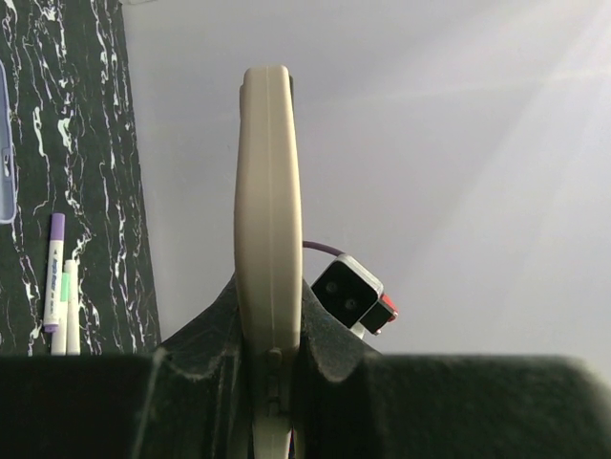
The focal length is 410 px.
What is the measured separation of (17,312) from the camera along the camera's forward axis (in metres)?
0.34

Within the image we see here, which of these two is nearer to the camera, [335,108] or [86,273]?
[86,273]

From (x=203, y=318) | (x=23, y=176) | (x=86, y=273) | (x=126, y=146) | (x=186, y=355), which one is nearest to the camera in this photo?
(x=186, y=355)

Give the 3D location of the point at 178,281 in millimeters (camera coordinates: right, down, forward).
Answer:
(-232, 95, 736)

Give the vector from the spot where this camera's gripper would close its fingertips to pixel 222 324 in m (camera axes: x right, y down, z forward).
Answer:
(-0.006, 0.003, -0.055)

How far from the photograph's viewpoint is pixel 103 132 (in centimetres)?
56.9

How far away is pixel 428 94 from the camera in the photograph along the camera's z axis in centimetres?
75.2

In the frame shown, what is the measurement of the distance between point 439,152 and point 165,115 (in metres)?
0.50

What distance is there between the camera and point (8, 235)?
0.34 meters

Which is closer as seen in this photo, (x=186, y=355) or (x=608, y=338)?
(x=186, y=355)

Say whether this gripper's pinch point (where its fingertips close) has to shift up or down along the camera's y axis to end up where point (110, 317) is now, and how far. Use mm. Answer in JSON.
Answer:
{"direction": "down", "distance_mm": 95}

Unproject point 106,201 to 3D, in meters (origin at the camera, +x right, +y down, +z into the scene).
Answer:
(-0.274, -0.039, 0.550)

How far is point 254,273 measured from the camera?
0.268 feet

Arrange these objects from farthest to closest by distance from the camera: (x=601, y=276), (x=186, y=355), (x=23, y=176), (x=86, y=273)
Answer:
(x=601, y=276)
(x=86, y=273)
(x=23, y=176)
(x=186, y=355)

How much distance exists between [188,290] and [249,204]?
27.31 inches

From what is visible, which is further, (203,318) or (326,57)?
(326,57)

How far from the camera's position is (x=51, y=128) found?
1.421 feet

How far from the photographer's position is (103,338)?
1.602 ft

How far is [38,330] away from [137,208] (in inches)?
12.72

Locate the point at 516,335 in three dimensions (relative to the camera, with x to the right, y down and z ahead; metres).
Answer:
(0.366, 0.184, 0.741)

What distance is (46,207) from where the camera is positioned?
406 mm

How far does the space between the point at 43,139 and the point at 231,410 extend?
45.2cm

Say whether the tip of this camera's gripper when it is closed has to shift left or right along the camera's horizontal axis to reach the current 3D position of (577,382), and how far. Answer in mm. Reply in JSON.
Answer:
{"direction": "right", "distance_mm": 35}

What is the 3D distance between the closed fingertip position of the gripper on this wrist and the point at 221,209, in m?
0.61

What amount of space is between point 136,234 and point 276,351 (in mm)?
617

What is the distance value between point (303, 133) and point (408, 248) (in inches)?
10.96

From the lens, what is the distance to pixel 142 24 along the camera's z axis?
745 mm
